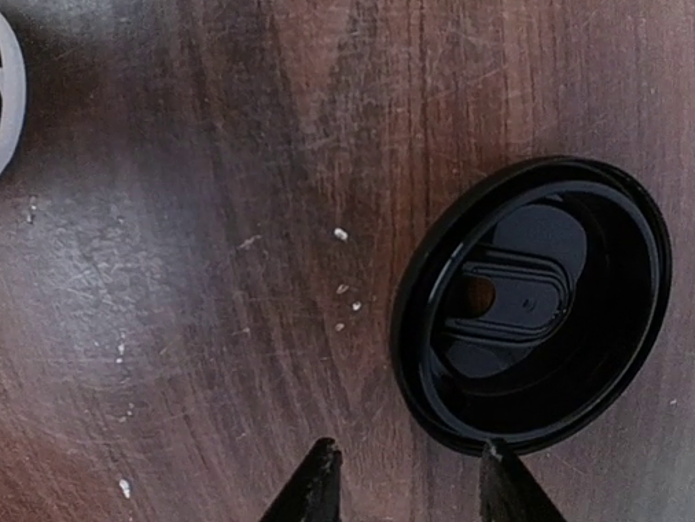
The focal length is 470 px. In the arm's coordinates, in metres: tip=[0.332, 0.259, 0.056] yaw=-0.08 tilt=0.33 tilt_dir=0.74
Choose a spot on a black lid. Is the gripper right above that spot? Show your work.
Black lid: at (529, 307)
Spot straight below the gripper: (377, 370)
Offset right in the image ≈ 0.046 m
Offset up in the image ≈ 0.019 m
Image right, in the arm's axes = (cos(yaw), sin(yaw)) = (cos(-0.08), sin(-0.08)) = (0.997, -0.080)
Image up, in the arm's axes = (-sin(yaw), cos(yaw)) = (0.080, 0.997)
Move = offset right × image right + offset up × image up = 0.046 × (0.997, -0.080) + 0.019 × (0.080, 0.997) = (0.047, 0.015) m
Goal = tip + move = (0.332, 0.259) + (0.047, 0.015) = (0.379, 0.274) m
Distance to move = √(0.047² + 0.015²) = 0.049 m
Lined up (within 0.02 m)? 0.049 ≥ 0.02, so no
